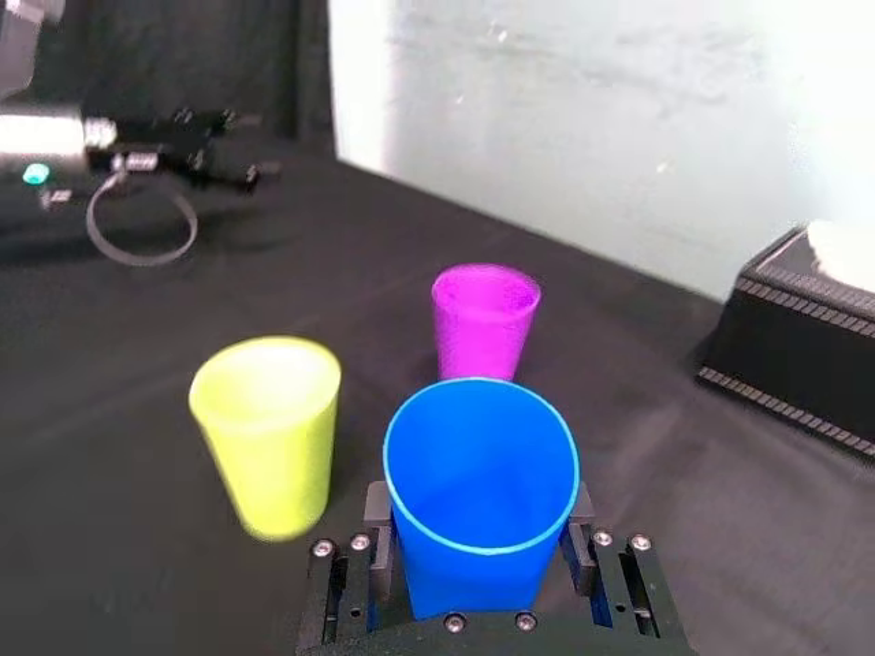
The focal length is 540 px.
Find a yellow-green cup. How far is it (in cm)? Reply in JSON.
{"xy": [270, 431], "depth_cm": 21.2}
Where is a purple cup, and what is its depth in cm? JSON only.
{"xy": [486, 321], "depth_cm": 30.0}
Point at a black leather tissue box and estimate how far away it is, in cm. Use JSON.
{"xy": [808, 354], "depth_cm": 33.8}
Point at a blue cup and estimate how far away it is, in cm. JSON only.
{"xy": [480, 492], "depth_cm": 20.0}
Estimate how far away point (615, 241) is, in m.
0.856
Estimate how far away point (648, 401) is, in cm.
37.6
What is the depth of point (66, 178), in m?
0.428
